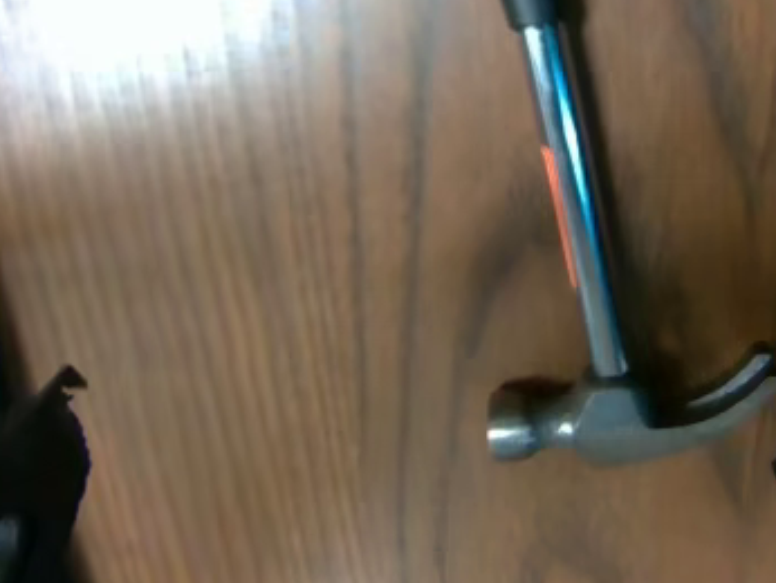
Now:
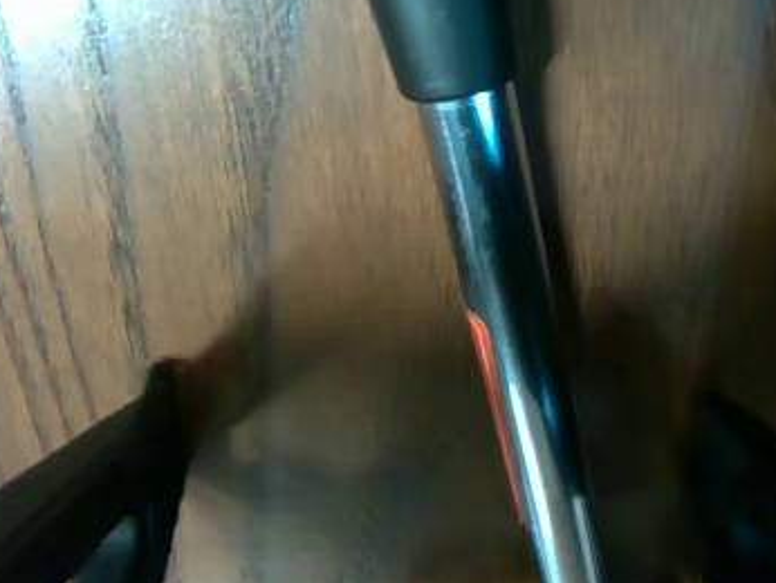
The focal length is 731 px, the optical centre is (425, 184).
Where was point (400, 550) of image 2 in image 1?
[494, 320]
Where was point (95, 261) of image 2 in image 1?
[334, 129]
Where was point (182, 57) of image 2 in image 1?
[385, 20]
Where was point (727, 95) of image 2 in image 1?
[663, 29]
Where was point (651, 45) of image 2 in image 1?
[619, 4]
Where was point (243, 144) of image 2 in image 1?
[412, 62]
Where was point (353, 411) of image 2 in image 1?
[467, 221]
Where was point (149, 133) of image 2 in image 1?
[366, 58]
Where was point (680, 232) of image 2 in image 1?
[645, 108]
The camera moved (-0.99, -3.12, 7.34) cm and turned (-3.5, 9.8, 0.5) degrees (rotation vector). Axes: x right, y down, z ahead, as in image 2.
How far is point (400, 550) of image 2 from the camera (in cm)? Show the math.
Match in image 1: (494, 320)
Lens distortion: small
Without the rotation = (494, 320) rotated by (3.5, -9.8, -0.5) degrees = (370, 274)
Shift in y = 274 - 550 = -276 px
Pixels from centre = 274 - 184 = 90 px
Depth = (focal length · move down - pixels from centre · move ahead) / shift = (731 · (-3.12) - 90 · 7.34) / (-276) = (-2280.72 - 660.6) / (-276) = -2941.32 / (-276) = 10.7 cm
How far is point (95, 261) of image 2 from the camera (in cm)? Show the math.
Match in image 1: (334, 129)
Lens distortion: small
Without the rotation = (334, 129) rotated by (3.5, -9.8, -0.5) degrees = (201, 82)
Shift in y = 82 - 261 = -179 px
Pixels from centre = 82 - 184 = -102 px
Depth = (focal length · move down - pixels from centre · move ahead) / shift = (731 · (-3.12) - (-102) · 7.34) / (-179) = (-2280.72 - (-748.68)) / (-179) = -1532.04 / (-179) = 8.6 cm
